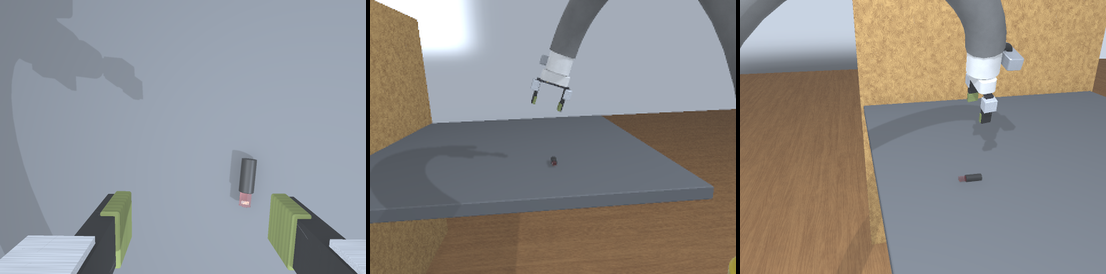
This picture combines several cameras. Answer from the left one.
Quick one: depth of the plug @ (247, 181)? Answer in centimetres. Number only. 22.9
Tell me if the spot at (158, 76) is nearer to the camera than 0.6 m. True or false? True.
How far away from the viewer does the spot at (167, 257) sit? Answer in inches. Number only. 10.8
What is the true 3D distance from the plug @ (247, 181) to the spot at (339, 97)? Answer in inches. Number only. 4.7
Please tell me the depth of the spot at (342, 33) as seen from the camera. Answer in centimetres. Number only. 21.4
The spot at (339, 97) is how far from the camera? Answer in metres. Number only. 0.215
